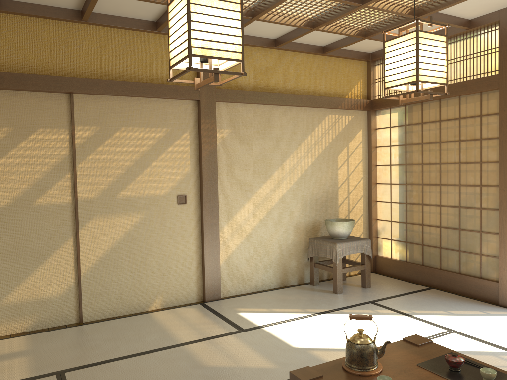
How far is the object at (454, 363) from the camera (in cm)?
237.8
